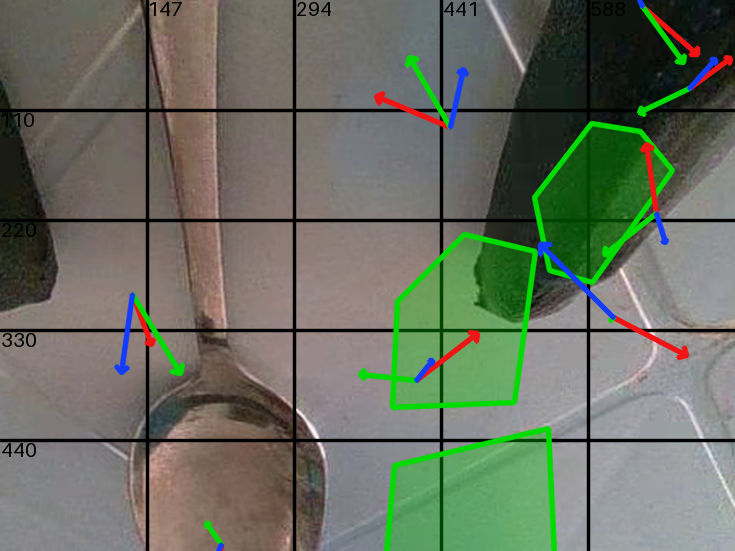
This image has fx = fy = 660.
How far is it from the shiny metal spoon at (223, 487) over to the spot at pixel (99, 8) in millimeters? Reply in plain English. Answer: Straight-line distance, the shiny metal spoon at (223, 487) to the spot at pixel (99, 8): 84 mm.
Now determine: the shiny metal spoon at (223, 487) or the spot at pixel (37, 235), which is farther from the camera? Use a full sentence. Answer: In this photo, of the shiny metal spoon at (223, 487) and the spot at pixel (37, 235), the more distant one is the shiny metal spoon at (223, 487).
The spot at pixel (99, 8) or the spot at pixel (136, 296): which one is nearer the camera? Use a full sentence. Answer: Of the spot at pixel (99, 8) and the spot at pixel (136, 296), the lower depth value goes to the spot at pixel (99, 8).
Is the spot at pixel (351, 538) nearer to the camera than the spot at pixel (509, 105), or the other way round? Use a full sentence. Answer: Between the spot at pixel (509, 105) and the spot at pixel (351, 538), the one closer to the camera is the spot at pixel (509, 105).
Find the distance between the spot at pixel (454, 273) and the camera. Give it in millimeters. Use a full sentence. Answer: The spot at pixel (454, 273) has a depth from the camera of 112 mm.
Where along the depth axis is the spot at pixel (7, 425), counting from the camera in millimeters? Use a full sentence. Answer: The spot at pixel (7, 425) is at a depth of 132 mm.
